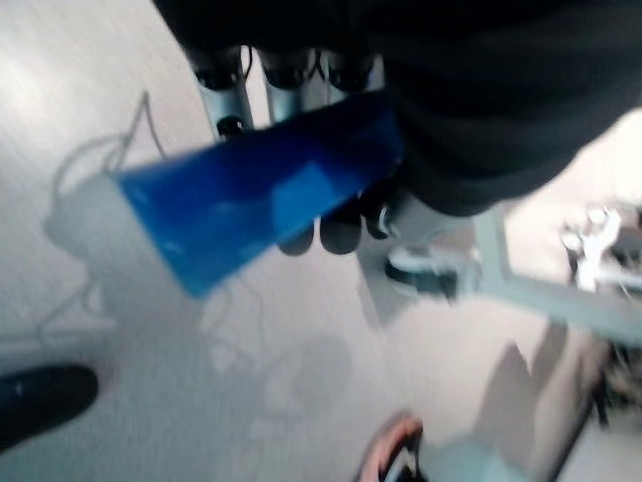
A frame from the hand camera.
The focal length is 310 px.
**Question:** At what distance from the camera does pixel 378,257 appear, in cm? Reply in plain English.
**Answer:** The camera's distance to pixel 378,257 comes out to 60.9cm.

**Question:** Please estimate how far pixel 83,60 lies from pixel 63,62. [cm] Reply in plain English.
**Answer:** The straight-line distance between pixel 83,60 and pixel 63,62 is 1.9cm.

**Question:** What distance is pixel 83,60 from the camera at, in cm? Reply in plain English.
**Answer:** In camera coordinates, pixel 83,60 has a depth of 32.8cm.

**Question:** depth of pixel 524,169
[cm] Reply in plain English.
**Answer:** The camera sees pixel 524,169 at a depth of 7.1cm.

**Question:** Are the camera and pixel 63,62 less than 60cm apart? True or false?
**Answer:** true

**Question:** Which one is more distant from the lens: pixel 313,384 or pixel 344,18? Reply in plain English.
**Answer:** From the camera's viewpoint, the farther of pixel 313,384 and pixel 344,18 is pixel 313,384.

